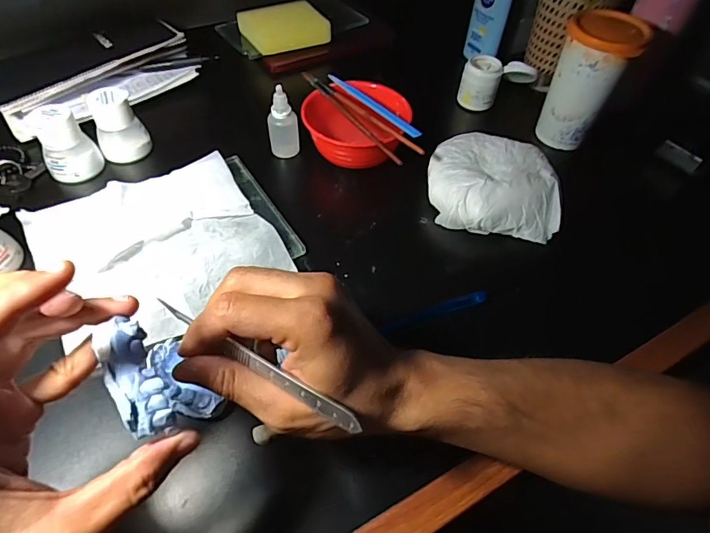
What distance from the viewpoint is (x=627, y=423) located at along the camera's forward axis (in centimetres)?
26.0

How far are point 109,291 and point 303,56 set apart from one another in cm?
41.0

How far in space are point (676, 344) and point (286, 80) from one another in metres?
0.527

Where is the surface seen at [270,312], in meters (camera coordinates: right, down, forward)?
(-0.042, 0.023, 0.222)

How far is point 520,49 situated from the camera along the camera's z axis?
0.609 metres

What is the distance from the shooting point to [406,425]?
251 mm

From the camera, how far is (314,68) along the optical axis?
0.602 m

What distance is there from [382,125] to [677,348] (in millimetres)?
319

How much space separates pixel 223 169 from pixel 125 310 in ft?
0.796

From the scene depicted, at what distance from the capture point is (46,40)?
574 millimetres

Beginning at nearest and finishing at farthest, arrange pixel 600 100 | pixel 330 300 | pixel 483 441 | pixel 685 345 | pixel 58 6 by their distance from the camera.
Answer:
pixel 330 300 < pixel 483 441 < pixel 685 345 < pixel 600 100 < pixel 58 6

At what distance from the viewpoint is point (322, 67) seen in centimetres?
60.3

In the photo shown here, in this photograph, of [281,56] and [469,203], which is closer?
[469,203]

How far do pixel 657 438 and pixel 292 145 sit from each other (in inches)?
15.94

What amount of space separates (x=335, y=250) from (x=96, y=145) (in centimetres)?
27.5

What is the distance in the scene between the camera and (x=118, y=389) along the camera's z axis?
197 millimetres

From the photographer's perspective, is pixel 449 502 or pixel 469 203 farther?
pixel 469 203

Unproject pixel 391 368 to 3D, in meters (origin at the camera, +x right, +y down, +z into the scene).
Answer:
(0.021, 0.057, 0.253)

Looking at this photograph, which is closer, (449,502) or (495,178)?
(449,502)

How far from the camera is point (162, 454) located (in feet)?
0.664

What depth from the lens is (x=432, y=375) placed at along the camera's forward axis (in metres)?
0.263

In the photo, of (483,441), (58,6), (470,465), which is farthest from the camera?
(58,6)

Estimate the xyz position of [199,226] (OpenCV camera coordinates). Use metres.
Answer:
(-0.137, -0.035, 0.394)
